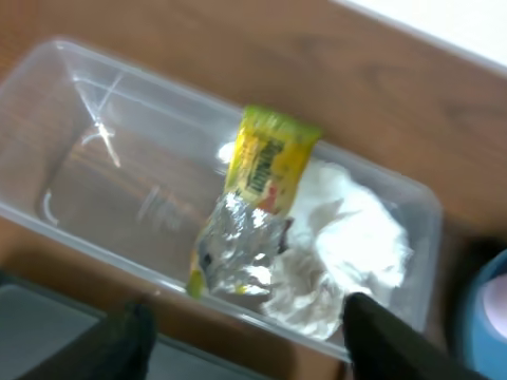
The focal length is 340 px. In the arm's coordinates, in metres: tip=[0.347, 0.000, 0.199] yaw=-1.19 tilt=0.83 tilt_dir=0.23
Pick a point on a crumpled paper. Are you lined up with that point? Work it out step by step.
Crumpled paper: at (349, 249)
Where the gripper would land if lowered vertically: (203, 318)
Offset right in the picture ≈ 0.107 m
Offset up in the picture ≈ 0.051 m
Picture right, in the arm's axes = (cos(yaw), sin(yaw)) = (cos(-1.19), sin(-1.19)) = (0.372, -0.928)
Picture up, in the arm's axes = (-sin(yaw), cos(yaw)) = (0.928, 0.372)
Move = offset right × picture right + offset up × picture up = 0.107 × (0.372, -0.928) + 0.051 × (0.928, 0.372) = (0.087, -0.080) m
Goal = tip + move = (0.347, 0.000) + (0.087, -0.080) = (0.434, -0.080) m
Length of the move = √(0.087² + (-0.080)²) = 0.118 m
Lined up (within 0.02 m)? 0.118 ≥ 0.02, so no
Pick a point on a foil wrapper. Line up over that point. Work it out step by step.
Foil wrapper: at (248, 210)
Where the gripper would land if lowered vertically: (203, 318)
Offset right in the picture ≈ 0.024 m
Offset up in the picture ≈ 0.071 m
Picture right, in the arm's axes = (cos(yaw), sin(yaw)) = (cos(-1.19), sin(-1.19)) = (0.372, -0.928)
Picture up, in the arm's axes = (-sin(yaw), cos(yaw)) = (0.928, 0.372)
Move = offset right × picture right + offset up × picture up = 0.024 × (0.372, -0.928) + 0.071 × (0.928, 0.372) = (0.075, 0.004) m
Goal = tip + move = (0.347, 0.000) + (0.075, 0.004) = (0.422, 0.004) m
Length of the move = √(0.075² + 0.004²) = 0.075 m
Lined up before moving (within 0.02 m)? 0.075 ≥ 0.02, so no
